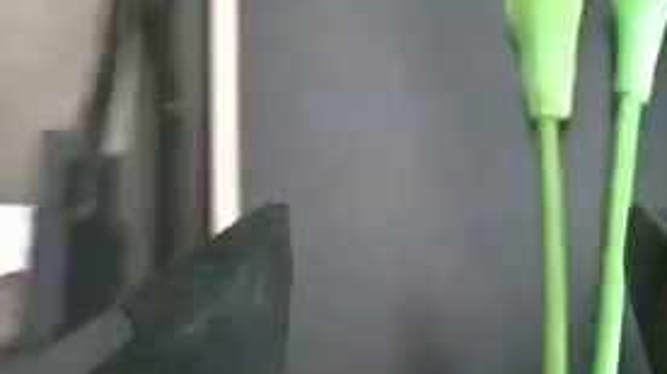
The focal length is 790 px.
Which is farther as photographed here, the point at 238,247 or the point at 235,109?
the point at 235,109

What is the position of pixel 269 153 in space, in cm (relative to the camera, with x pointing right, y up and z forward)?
(-1.5, 0.8, 18.6)

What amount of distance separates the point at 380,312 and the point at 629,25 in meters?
0.080

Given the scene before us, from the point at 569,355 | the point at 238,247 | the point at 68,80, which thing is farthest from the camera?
the point at 68,80

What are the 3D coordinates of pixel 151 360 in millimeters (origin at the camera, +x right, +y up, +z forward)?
(-15, -14, 67)

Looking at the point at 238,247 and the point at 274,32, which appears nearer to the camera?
the point at 238,247

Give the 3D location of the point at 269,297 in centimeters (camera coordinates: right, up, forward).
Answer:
(-0.7, -1.2, 9.3)

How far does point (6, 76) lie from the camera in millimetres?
1231

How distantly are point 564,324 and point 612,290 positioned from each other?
0.039ft

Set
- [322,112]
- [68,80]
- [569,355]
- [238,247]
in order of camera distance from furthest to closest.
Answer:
[68,80] > [322,112] > [569,355] > [238,247]

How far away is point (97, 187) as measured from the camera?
0.572ft

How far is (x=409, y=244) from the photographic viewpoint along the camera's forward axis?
0.172 meters

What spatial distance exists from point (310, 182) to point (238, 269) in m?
0.098

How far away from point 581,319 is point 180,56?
11.4 cm

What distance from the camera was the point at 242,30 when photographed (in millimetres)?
196

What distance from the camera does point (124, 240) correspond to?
180mm

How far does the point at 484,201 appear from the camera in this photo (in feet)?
0.558

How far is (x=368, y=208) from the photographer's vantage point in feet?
0.580

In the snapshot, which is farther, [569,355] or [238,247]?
[569,355]

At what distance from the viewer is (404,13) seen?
18.5cm

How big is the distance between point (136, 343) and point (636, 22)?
0.124 meters

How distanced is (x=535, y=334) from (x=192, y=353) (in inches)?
4.20

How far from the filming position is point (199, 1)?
0.201m
